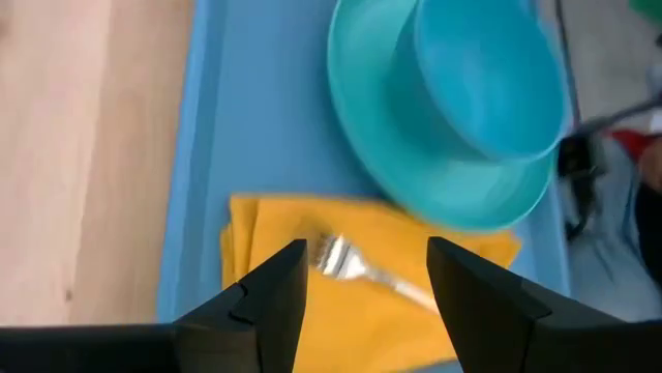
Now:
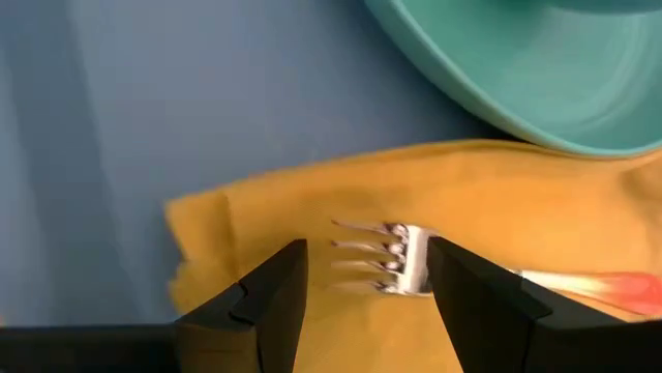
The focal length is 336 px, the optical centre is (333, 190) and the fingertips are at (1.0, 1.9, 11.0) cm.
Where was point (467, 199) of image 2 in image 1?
[374, 235]
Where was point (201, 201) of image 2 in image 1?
[247, 198]
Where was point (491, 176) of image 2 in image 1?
[387, 227]
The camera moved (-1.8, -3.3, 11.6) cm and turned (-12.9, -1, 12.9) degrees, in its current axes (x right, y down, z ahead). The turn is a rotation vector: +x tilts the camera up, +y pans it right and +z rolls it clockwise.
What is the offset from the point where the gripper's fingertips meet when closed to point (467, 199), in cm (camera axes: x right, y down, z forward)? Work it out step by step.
Same point in image 1: (374, 235)
Lens distortion: small
Without the rotation = (374, 235) rotated by (12.9, 1, -12.9) degrees = (380, 149)
Disparity in x = 380 − 467 = -87 px
Pixels from centre = 380 − 333 = 47 px
Depth = (focal length × move right − pixels from centre × move ahead) ÷ disparity = (336 × (-1.8) − 47 × 11.6) ÷ (-87) = (-604.8 − 545.2) ÷ (-87) = -1150 ÷ (-87) = 13.2 cm
Right of the camera = (x − centre x) × depth ÷ focal length = (467 − 333) × 13.2 ÷ 336 = 5.3 cm
Down from the camera = (y − centre y) × depth ÷ focal length = (199 − 190) × 13.2 ÷ 336 = 0.4 cm
Offset = (right, down, depth) − fingertips = (5.3, 0.4, 13.2) − (1.0, 1.9, 11.0) = (4.3, -1.5, 2.2) cm
Between the fingers? no
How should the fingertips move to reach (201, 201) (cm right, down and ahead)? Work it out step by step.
Same point in image 1: (247, 198)
Lens distortion: small
Without the rotation = (247, 198) rotated by (12.9, 1, -12.9) degrees = (247, 141)
Disparity in y = 141 − 201 = -60 px
Pixels from centre = 141 − 190 = -49 px
Depth = (focal length × move down − pixels from centre × move ahead) ÷ disparity = (336 × (-3.3) − (-49) × 11.6) ÷ (-60) = (-1108.8 − (-568.4)) ÷ (-60) = -540.4 ÷ (-60) = 9.0 cm
Right of the camera = (x − centre x) × depth ÷ focal length = (201 − 333) × 9.0 ÷ 336 = -3.5 cm
Down from the camera = (y − centre y) × depth ÷ focal length = (201 − 190) × 9.0 ÷ 336 = 0.3 cm
Offset = (right, down, depth) − fingertips = (-3.5, 0.3, 9.0) − (1.0, 1.9, 11.0) = (-4.5, -1.6, -2.0) cm
Between the fingers? no
